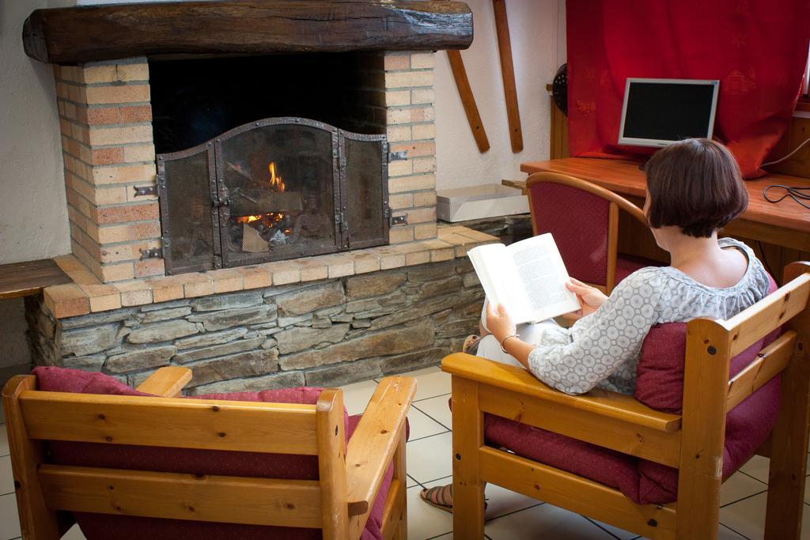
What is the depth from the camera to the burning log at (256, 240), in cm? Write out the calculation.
Edges: (248, 224), (248, 252)
True size parallel to the image plane ~ 10.5 cm
Size in pixels = 252 - 224 = 28 px
Focal length ~ 880 px
Distance = focal length * true size / size in pixels = 880 * 10.5 / 28 = 330.0 cm
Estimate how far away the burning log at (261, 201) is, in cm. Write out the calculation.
Edges: (230, 203), (302, 201)
True size parallel to the image plane ~ 26.9 cm
Size in pixels = sqrt((302 - 230)**2 + (203 - 201)**2) = 72 px
Distance = focal length * true size / size in pixels = 880 * 26.9 / 72 = 328.8 cm
